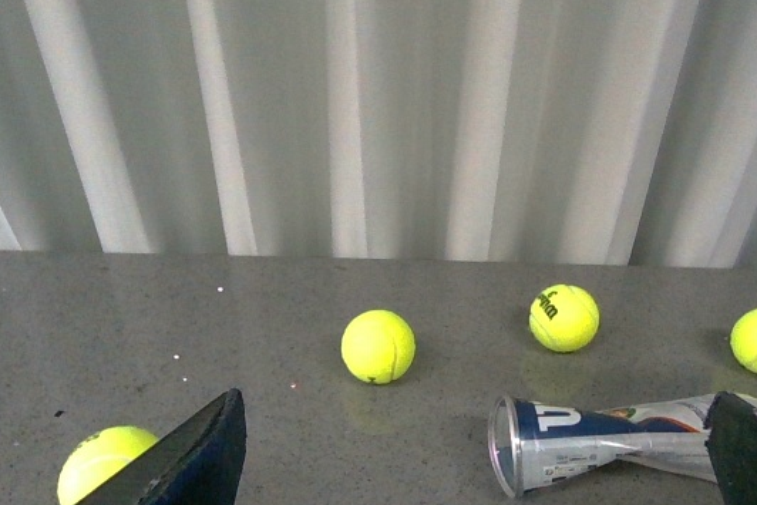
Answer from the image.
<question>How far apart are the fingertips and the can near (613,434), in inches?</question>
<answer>12.3in</answer>
